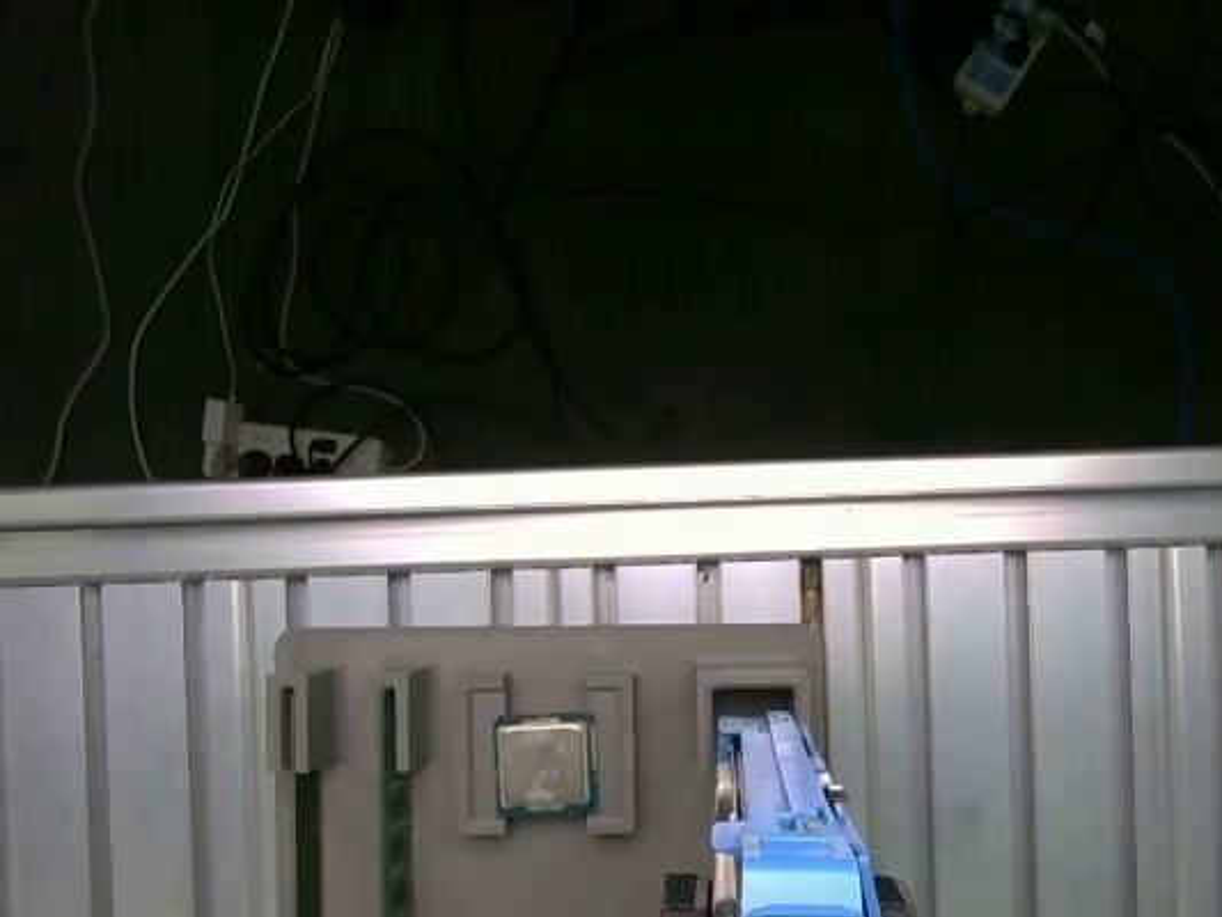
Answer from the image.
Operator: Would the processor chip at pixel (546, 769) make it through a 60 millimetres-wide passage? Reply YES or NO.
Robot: YES
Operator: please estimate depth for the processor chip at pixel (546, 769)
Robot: 329 millimetres
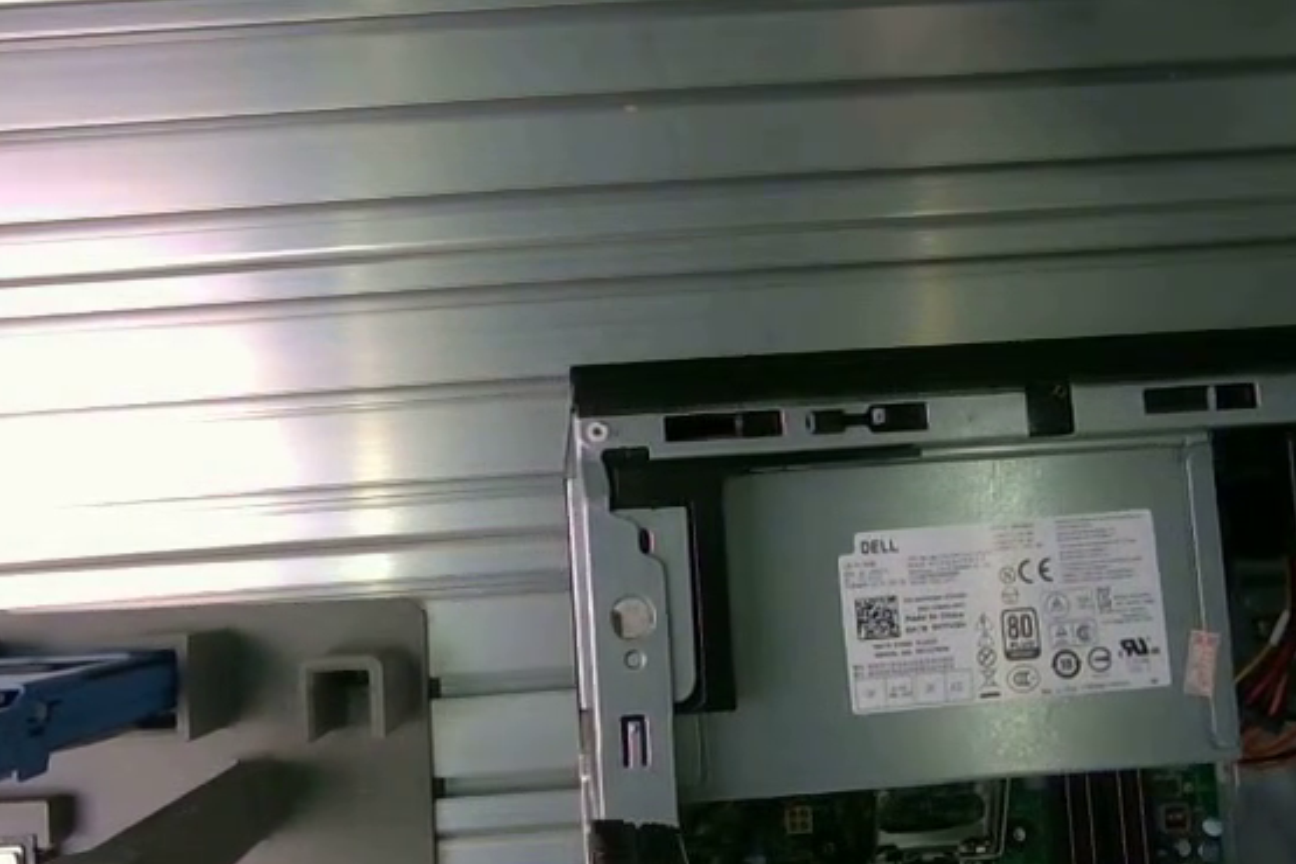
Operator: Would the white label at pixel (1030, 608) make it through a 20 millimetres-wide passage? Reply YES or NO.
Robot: NO
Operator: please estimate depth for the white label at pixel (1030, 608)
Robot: 218 millimetres
